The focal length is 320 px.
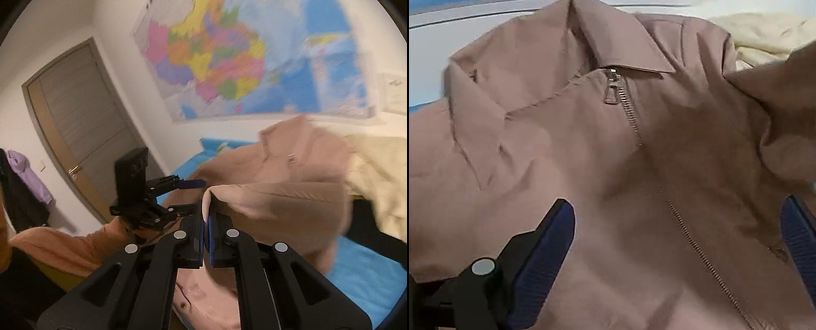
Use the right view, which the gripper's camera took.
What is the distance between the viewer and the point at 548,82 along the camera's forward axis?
1.087 feet

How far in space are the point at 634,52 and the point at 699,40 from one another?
72 mm

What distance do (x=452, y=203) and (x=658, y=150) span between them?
193mm

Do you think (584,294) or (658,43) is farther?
(658,43)

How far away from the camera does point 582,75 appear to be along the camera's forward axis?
0.327 metres

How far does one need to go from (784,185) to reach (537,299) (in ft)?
0.848

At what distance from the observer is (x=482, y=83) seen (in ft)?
1.037

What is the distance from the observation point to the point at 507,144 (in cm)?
30.8

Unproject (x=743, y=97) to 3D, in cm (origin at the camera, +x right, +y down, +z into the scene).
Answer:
(12.1, -6.1, 27.9)

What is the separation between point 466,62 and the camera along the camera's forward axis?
31.8cm

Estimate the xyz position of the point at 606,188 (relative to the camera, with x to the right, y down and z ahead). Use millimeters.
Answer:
(-6, 21, 285)

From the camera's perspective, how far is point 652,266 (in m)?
0.239

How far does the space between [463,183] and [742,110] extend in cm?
26.3

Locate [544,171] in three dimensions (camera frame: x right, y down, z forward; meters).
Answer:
(-0.063, 0.007, 0.295)

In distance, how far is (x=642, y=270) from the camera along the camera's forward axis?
0.776ft

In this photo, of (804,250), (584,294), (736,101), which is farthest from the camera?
(736,101)

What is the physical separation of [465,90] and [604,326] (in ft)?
0.827

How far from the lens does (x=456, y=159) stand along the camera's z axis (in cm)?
28.3

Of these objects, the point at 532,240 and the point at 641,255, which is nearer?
the point at 532,240

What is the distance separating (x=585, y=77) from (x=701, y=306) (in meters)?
0.232

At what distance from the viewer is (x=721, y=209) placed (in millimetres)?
270

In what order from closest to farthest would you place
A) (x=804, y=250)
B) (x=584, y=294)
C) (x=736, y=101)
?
(x=804, y=250) < (x=584, y=294) < (x=736, y=101)

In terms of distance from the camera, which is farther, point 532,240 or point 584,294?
point 584,294
